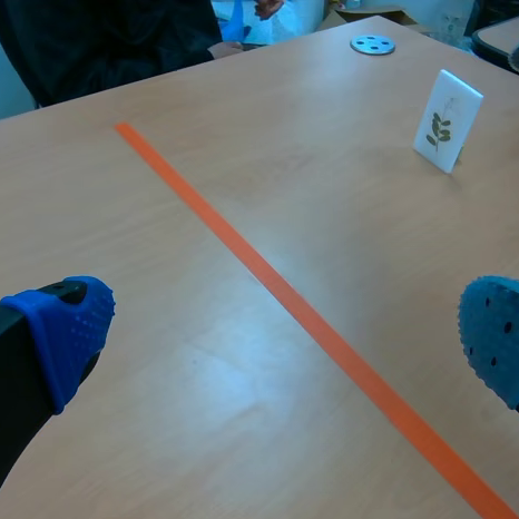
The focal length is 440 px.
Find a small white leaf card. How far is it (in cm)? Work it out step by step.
Position in the image: (448, 121)
Edge pixels: (428, 160), (463, 81)
Apparent size = sqrt((463 - 428)^2 + (160 - 81)^2) = 86 px
Real size: about 8.9 cm
Distance = focal length * real size / apparent size = 440 * 8.9 / 86 = 45.5 cm
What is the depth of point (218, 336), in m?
0.351
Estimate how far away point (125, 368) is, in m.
0.332
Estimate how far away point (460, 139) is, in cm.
46.9
